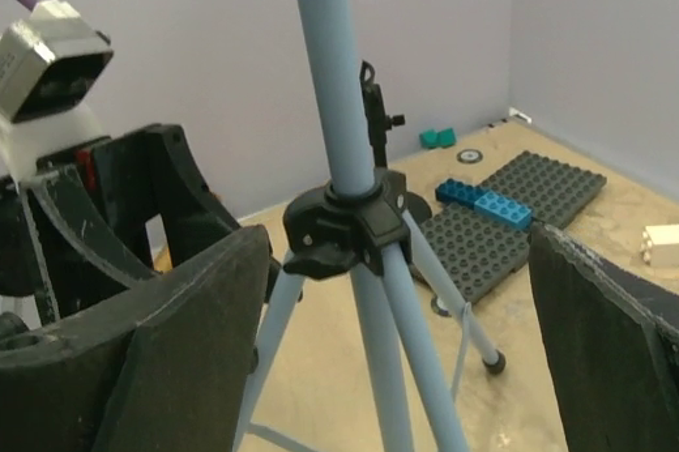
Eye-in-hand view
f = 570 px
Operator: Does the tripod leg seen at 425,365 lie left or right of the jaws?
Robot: right
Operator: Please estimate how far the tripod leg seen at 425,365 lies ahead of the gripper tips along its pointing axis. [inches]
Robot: ~1.0 inches
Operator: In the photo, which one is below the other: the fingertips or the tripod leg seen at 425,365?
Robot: the tripod leg seen at 425,365
